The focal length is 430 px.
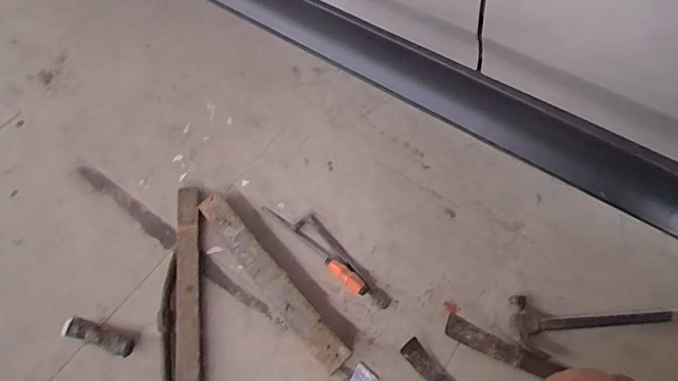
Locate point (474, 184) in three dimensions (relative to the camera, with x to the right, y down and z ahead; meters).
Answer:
(0.316, -0.014, 1.008)

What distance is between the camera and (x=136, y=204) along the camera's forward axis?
0.922 meters

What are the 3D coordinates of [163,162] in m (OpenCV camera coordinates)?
(-0.403, -0.064, 0.998)

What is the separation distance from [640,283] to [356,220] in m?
0.600

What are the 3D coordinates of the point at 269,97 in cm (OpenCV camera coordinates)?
(-17.8, -23.8, 111.0)

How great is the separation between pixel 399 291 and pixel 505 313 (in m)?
0.209

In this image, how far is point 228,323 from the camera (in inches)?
33.25

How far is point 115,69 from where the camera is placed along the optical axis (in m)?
1.151

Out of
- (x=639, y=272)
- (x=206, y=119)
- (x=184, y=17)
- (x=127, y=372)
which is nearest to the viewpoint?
(x=127, y=372)

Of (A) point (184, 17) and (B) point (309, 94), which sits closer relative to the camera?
(B) point (309, 94)

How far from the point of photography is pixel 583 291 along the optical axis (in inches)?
33.91

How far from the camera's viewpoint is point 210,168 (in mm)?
1014

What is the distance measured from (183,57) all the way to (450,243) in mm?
864

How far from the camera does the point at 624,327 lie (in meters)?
0.862

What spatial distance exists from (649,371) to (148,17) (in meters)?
1.469

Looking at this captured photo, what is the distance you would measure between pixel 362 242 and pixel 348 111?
340 mm

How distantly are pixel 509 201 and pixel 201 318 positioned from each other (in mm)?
709

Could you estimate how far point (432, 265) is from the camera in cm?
90.1

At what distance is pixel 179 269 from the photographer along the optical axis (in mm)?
875

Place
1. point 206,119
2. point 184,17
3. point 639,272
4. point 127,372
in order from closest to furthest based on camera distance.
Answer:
point 127,372 → point 639,272 → point 206,119 → point 184,17

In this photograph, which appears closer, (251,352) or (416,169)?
(251,352)

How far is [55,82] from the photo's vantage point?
1090mm
